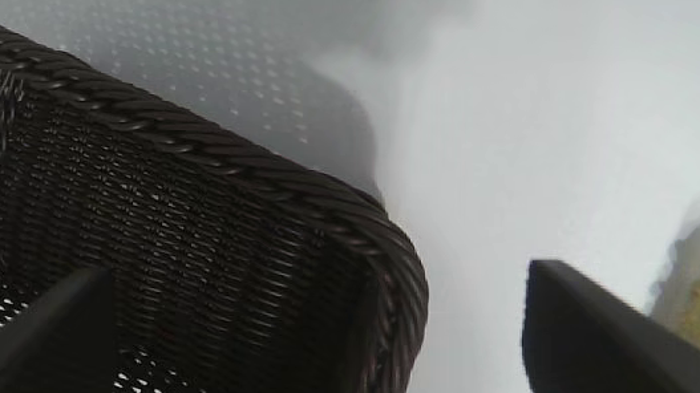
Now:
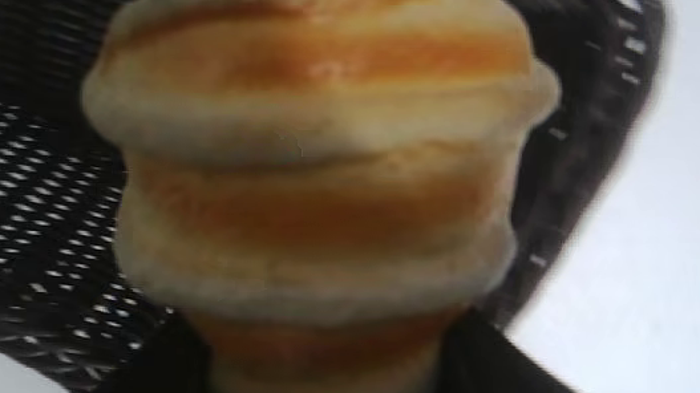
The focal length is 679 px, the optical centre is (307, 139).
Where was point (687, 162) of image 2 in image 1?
[530, 235]
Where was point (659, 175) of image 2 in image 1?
[508, 251]
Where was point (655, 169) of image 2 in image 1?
[503, 246]
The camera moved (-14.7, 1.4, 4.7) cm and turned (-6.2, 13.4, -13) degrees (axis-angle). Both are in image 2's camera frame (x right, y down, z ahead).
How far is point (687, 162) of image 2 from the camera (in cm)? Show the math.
In image 1: (530, 235)
Lens distortion: small
Corrected for the turn = (530, 235) rotated by (6.2, -13.4, 13) degrees = (346, 186)
Parallax in x = 346 - 687 = -341 px
Pixels from centre = 346 - 307 = 39 px
Depth = (focal length * move right - pixels from centre * move ahead) / parallax = (679 * (-14.7) - 39 * 4.7) / (-341) = (-9981.3 - 183.3) / (-341) = -10164.6 / (-341) = 29.8 cm
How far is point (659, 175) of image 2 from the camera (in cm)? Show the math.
In image 1: (508, 251)
Lens distortion: small
Corrected for the turn = (508, 251) rotated by (6.2, -13.4, 13) degrees = (323, 197)
Parallax in x = 323 - 659 = -336 px
Pixels from centre = 323 - 307 = 16 px
Depth = (focal length * move right - pixels from centre * move ahead) / parallax = (679 * (-14.7) - 16 * 4.7) / (-336) = (-9981.3 - 75.2) / (-336) = -10056.5 / (-336) = 29.9 cm
